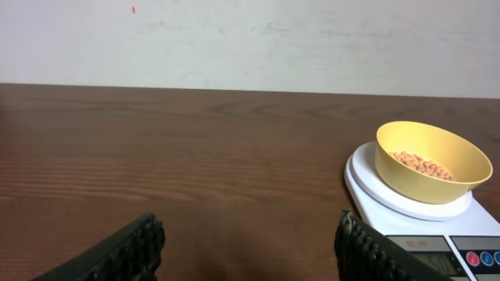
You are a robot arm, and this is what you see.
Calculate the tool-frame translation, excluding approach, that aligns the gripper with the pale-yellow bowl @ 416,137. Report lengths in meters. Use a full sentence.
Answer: The sideways and vertical offset from the gripper's axis to the pale-yellow bowl @ 416,137 is 0.222 meters right and 0.074 meters down.
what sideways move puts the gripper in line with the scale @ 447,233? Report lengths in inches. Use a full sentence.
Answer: Taken left-right from the claw, the scale @ 447,233 is located 8.3 inches right.
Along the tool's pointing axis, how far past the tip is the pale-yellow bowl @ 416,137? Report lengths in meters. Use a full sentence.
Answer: Along the gripper's pointing direction, the pale-yellow bowl @ 416,137 lies ahead of the fingertips by 0.238 meters.
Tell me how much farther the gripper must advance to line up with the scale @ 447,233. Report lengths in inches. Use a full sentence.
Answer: The scale @ 447,233 lies ahead of the gripper tips, along the gripper axis, by 5.0 inches.
